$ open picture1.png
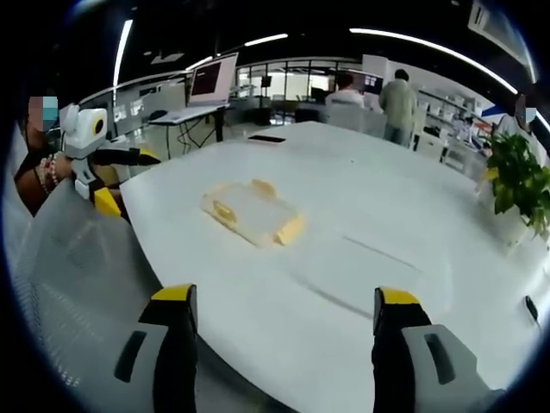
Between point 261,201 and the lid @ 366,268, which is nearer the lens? The lid @ 366,268
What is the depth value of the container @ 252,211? 323 mm
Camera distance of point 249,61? 4222 mm
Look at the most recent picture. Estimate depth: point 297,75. 3939 mm
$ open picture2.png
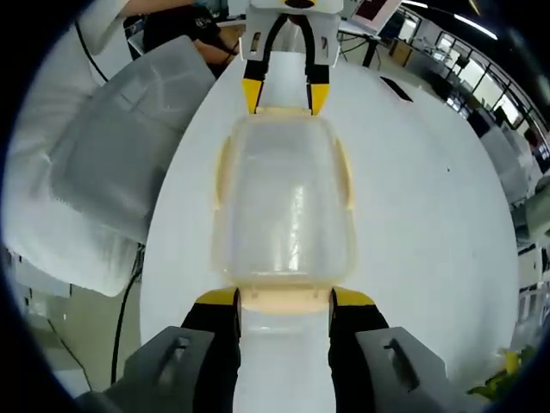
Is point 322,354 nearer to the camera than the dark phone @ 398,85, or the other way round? Point 322,354
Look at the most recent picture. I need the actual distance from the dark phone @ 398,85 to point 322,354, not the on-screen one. 796 mm
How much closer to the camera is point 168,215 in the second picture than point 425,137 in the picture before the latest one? 1877 mm
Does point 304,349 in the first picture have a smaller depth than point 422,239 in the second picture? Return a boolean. True
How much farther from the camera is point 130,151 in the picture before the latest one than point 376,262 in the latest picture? 36 mm
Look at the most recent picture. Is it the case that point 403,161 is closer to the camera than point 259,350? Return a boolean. False
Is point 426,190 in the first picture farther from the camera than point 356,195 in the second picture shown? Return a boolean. True
